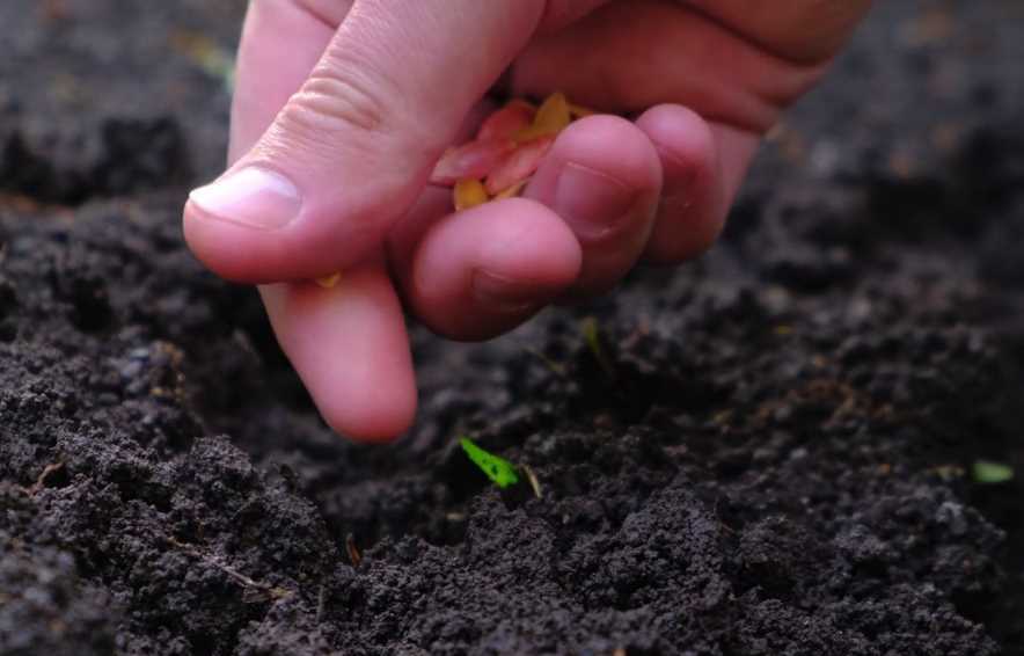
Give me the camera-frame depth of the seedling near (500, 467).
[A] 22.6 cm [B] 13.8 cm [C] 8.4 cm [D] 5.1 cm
[A]
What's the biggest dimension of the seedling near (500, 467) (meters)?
0.013 m
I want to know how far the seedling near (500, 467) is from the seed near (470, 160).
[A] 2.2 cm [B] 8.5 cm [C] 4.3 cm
[C]
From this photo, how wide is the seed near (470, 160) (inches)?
0.2 in
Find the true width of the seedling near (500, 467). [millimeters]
3 mm
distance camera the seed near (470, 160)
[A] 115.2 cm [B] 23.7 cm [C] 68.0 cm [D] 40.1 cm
[B]
